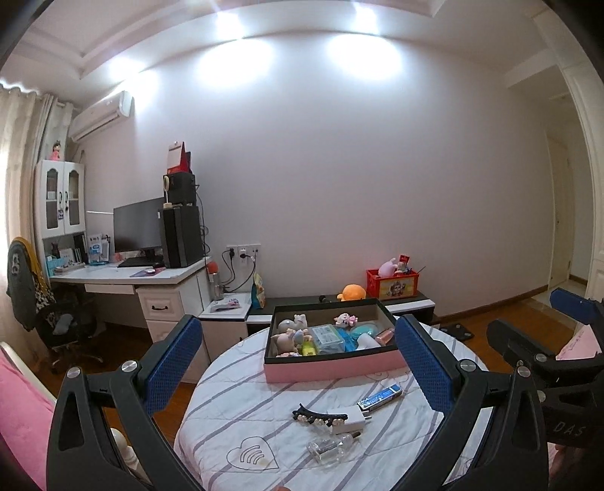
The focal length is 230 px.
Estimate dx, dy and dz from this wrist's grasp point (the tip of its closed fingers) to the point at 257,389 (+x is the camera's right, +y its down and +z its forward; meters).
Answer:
(-0.067, 0.213, 0.221)

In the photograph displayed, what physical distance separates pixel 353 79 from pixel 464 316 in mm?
2213

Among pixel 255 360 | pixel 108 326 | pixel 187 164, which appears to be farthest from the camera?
pixel 108 326

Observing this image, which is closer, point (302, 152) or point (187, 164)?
point (187, 164)

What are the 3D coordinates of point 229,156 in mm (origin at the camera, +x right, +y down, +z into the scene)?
(-468, -648, 1502)

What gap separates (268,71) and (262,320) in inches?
69.54

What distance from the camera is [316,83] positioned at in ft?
4.646

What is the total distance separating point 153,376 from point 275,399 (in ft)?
1.109

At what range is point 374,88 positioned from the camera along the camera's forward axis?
4.634ft

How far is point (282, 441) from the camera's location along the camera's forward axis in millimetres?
236

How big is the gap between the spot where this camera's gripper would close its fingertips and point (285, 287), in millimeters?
1517

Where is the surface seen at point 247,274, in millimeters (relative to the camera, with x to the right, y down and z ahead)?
(-338, 178, 1597)

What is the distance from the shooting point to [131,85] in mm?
1387

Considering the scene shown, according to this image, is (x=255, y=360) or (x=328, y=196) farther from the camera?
(x=328, y=196)

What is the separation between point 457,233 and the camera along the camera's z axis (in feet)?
5.137

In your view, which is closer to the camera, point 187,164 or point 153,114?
point 187,164

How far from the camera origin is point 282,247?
1.588 metres

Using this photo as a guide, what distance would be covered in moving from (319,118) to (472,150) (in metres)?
1.370

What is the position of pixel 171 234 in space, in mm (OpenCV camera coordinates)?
(-733, -83, 1234)

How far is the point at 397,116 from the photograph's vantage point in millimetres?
1446

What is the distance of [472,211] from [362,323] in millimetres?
1716

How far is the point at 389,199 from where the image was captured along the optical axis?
1.538 meters

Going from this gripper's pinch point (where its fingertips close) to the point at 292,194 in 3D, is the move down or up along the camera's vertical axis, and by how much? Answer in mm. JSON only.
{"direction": "up", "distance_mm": 395}

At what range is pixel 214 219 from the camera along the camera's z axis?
1.564m

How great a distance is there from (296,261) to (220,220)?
1.977 ft

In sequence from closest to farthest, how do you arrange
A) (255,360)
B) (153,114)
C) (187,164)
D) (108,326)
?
(255,360), (187,164), (153,114), (108,326)

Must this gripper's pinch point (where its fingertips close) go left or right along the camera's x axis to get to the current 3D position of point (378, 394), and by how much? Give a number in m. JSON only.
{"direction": "right", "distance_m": 0.132}
